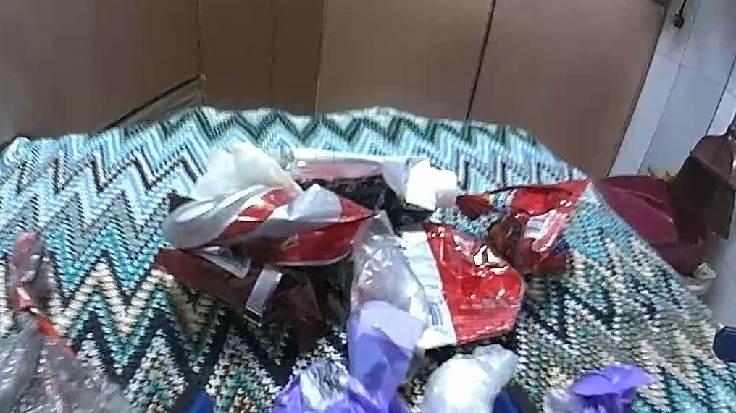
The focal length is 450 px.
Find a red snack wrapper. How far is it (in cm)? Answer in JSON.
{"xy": [527, 236], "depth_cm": 24.5}
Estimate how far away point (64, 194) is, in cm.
30.1
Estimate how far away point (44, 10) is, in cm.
31.7
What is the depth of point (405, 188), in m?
0.262
